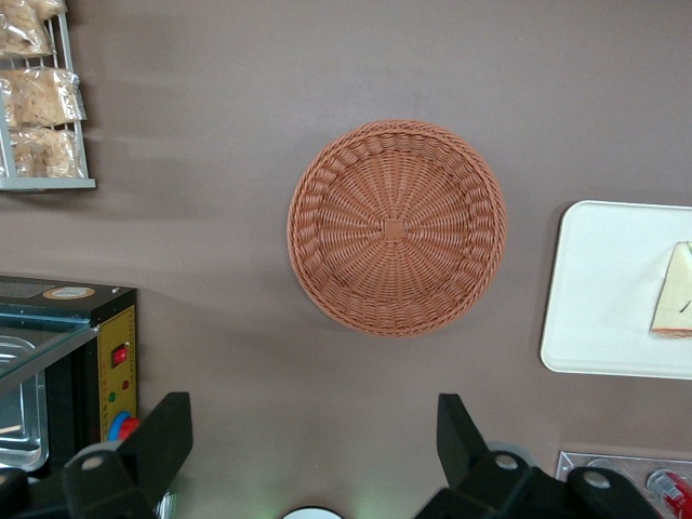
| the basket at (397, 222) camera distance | 60.4 centimeters. |
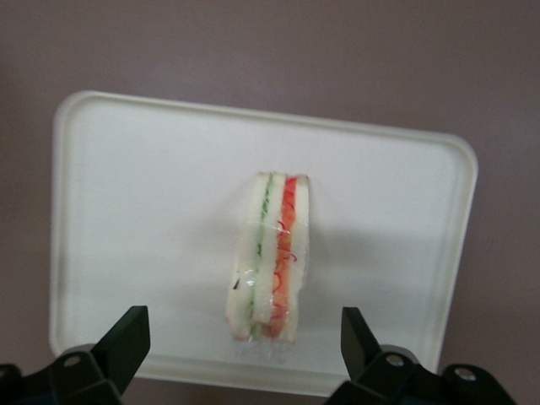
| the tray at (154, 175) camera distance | 29.6 centimeters. |
